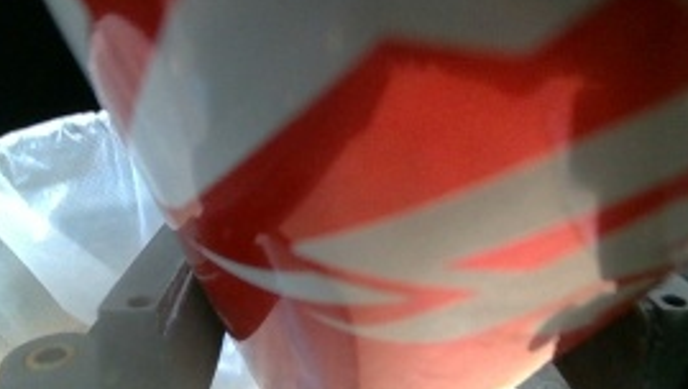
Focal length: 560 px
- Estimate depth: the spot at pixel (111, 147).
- 0.331 m
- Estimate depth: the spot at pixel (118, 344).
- 0.068 m
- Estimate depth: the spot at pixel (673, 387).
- 0.073 m
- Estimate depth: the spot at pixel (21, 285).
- 0.316 m
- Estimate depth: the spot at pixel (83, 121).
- 0.327 m
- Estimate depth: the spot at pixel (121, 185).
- 0.338 m
